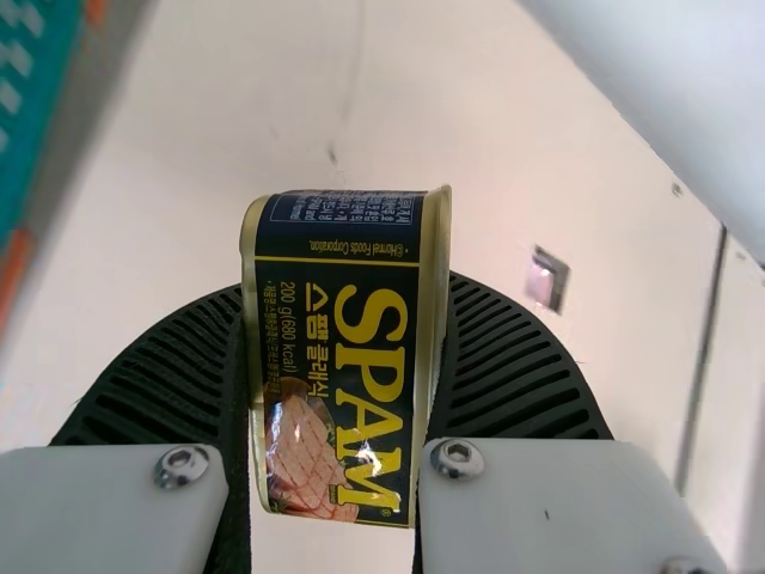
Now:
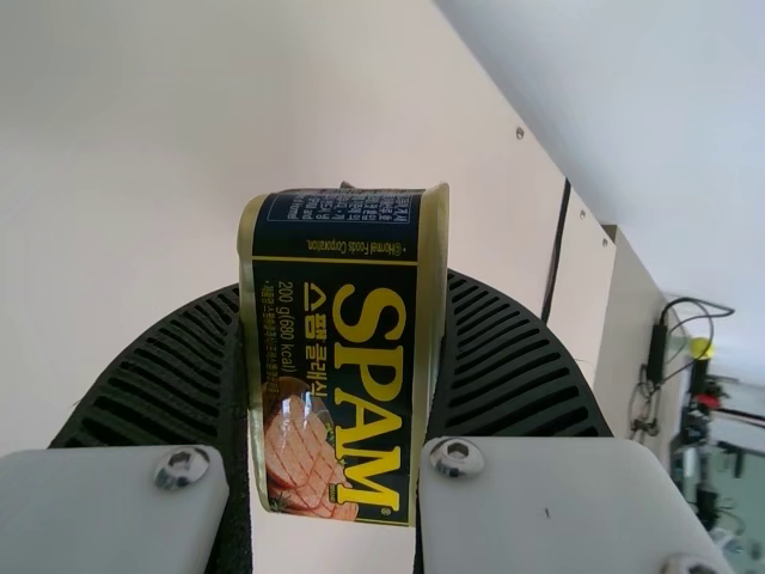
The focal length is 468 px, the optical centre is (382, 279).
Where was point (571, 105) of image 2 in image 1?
[733, 157]
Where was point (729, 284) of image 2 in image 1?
out of view
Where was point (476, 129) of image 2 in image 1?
[639, 187]
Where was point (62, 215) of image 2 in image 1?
hidden
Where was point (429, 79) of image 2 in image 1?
[601, 152]
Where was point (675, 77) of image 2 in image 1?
out of view
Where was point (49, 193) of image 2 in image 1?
hidden
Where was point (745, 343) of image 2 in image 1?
out of view
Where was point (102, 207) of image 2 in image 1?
hidden
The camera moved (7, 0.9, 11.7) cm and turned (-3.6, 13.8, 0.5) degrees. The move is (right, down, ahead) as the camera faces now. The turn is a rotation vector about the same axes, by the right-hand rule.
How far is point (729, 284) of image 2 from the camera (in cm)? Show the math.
In image 1: out of view, so can't triangulate
Estimated depth ≈ 107.7 cm
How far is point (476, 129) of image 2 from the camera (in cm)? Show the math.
In image 1: (639, 187)
Lens distortion: small
With the camera's turn undone = (639, 187) rotated by (3.6, -13.8, -0.5) degrees = (509, 164)
Shift in y = 164 - 129 = 35 px
Pixels from centre = 164 - 279 = -115 px
Depth = (focal length * move down - pixels from centre * move ahead) / shift = (468 * 0.9 - (-115) * 11.7) / 35 = (421.2 - (-1345.5)) / 35 = 1766.7 / 35 = 50.5 cm
